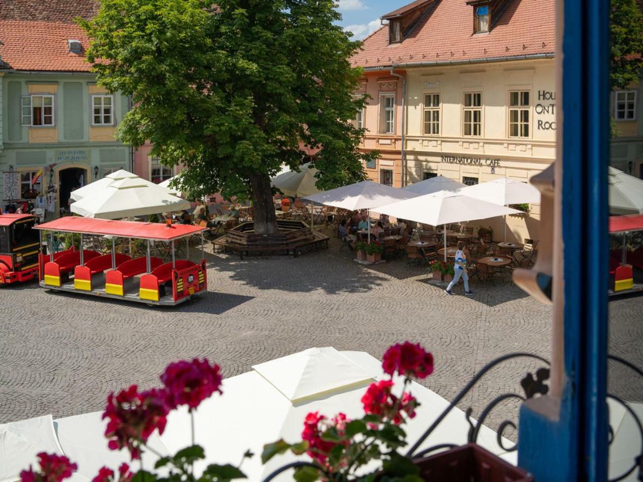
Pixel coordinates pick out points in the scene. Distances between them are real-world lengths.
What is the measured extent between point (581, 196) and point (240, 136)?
21068 mm

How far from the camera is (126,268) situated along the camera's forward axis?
19810mm

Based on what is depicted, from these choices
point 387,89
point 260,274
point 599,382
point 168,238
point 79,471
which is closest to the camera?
point 599,382

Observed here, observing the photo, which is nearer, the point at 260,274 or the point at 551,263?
the point at 551,263

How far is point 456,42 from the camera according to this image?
95.1 ft

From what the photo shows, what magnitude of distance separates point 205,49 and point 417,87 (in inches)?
428

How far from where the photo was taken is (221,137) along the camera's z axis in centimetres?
2240

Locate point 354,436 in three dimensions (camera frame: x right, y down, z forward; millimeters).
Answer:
(123, 723, 2861)

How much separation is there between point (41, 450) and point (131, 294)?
36.8 feet

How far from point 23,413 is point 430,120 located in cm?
2160

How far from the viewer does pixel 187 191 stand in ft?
80.7

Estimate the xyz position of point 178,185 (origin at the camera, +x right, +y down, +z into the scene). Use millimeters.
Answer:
(-4632, -1801, 25184)

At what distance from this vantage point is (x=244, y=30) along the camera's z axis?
23662 mm

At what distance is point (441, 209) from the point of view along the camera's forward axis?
20273mm

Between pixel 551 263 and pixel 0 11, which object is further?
pixel 0 11

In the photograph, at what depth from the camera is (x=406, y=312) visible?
17.8 metres

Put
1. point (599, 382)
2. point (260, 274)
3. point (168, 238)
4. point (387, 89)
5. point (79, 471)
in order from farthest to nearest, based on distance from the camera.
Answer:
point (387, 89) > point (260, 274) > point (168, 238) > point (79, 471) > point (599, 382)

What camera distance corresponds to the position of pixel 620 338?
106 inches

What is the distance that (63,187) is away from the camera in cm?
3390

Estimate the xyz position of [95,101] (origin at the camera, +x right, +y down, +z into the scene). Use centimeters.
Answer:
(-978, -604, 3353)

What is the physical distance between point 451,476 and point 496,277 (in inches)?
740

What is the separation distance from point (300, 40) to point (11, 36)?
15.9 metres

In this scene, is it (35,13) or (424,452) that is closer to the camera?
(424,452)
